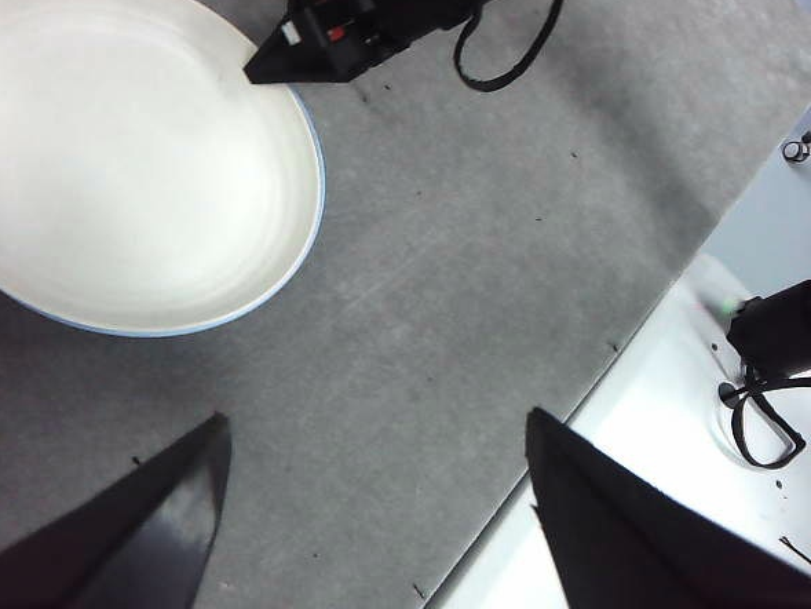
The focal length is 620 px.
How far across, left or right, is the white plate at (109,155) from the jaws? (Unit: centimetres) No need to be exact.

14 to the left

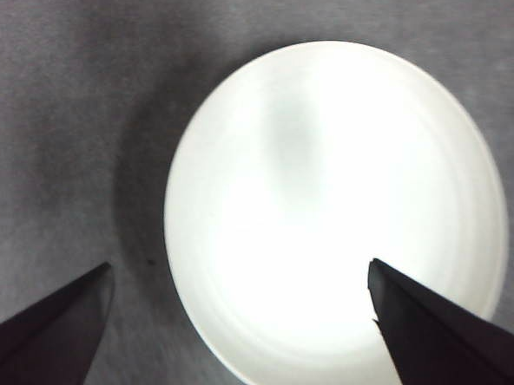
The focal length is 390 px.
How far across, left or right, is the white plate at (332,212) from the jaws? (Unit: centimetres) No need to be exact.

5 to the right

